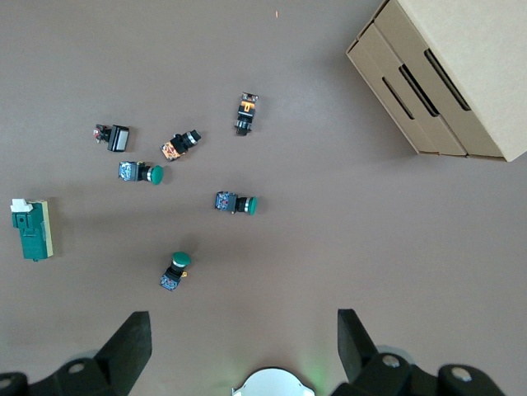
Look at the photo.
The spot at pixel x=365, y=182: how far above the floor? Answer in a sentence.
It's 0 mm up.
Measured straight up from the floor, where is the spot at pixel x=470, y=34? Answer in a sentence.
It's 251 mm up.
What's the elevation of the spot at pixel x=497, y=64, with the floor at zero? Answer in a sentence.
Its height is 250 mm.
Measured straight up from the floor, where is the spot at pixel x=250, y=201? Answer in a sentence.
Its height is 23 mm.
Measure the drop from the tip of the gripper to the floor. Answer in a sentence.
I'd estimate 490 mm.
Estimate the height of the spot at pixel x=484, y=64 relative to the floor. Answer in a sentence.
Its height is 251 mm.
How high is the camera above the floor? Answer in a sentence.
It's 640 mm up.
